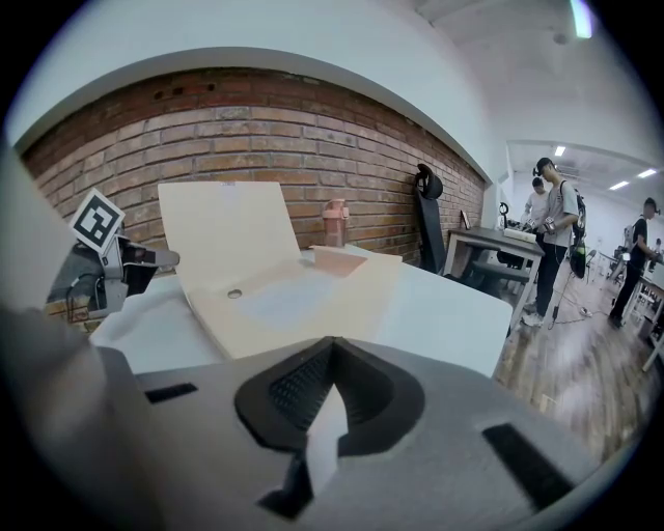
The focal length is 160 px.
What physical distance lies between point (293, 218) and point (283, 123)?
34.8 centimetres

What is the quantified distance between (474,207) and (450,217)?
908mm

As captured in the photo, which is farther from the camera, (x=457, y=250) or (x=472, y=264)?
(x=457, y=250)

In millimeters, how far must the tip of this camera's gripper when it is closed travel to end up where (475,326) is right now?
238

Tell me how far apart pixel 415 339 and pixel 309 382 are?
16.0 cm

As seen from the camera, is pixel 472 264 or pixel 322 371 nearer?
pixel 322 371

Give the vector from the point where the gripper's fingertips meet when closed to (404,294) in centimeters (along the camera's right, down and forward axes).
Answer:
(13.8, 1.0, 17.6)

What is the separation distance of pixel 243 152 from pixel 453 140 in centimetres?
128.0

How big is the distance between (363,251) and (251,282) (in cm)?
37.7

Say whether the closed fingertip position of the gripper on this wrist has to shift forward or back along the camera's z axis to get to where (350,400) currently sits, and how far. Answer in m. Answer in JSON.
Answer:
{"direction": "back", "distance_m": 0.024}

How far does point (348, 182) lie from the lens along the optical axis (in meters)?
0.619

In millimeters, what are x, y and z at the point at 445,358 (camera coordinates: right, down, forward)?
(130, 116, 145)

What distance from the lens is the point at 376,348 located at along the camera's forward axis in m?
0.088

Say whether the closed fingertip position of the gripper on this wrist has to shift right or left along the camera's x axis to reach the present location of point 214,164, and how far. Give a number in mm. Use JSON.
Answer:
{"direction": "left", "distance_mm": 371}

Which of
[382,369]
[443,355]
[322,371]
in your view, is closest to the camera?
[382,369]

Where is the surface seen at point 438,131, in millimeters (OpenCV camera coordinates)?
(643, -817, 704)

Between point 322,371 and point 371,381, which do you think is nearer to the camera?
point 371,381

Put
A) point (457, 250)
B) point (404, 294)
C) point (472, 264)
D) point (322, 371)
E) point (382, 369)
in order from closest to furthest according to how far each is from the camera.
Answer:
1. point (382, 369)
2. point (322, 371)
3. point (404, 294)
4. point (472, 264)
5. point (457, 250)

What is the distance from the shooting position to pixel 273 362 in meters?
0.070

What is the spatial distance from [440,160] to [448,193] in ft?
0.989

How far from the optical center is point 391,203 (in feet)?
2.558

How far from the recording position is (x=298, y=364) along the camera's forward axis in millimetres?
71

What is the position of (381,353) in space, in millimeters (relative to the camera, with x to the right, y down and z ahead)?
(26, 54, 82)

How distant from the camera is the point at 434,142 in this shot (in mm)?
842

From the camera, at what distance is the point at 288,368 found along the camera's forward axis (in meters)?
0.066

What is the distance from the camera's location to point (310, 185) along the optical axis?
54.6cm

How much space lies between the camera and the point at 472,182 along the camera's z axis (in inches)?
54.60
